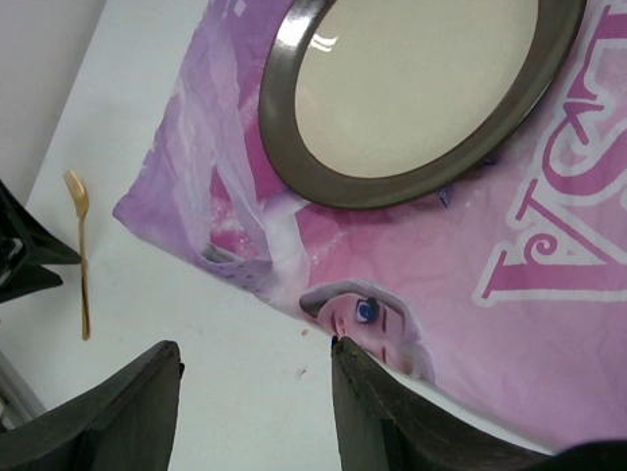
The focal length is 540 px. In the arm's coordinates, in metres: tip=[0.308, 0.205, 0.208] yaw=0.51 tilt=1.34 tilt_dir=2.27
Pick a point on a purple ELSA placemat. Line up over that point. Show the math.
Purple ELSA placemat: pixel (542, 297)
Where the gripper would land: (484, 417)
Error right in the image ≈ 0.041 m
Error up in the image ≈ 0.053 m
Image right, in the arm's axes = (cos(yaw), sin(yaw)) = (cos(0.51), sin(0.51)) = (0.873, 0.488)
Image up, in the arm's axes = (-sin(yaw), cos(yaw)) = (-0.488, 0.873)
Move = error right × image right + error up × image up = 0.041 × (0.873, 0.488) + 0.053 × (-0.488, 0.873) = (0.010, 0.066) m
Goal = tip + move = (0.308, 0.205) + (0.010, 0.066) = (0.318, 0.271) m
Distance to move = √(0.010² + 0.066²) = 0.067 m
Lined up before moving (within 0.02 m)? 0.067 ≥ 0.02, so no
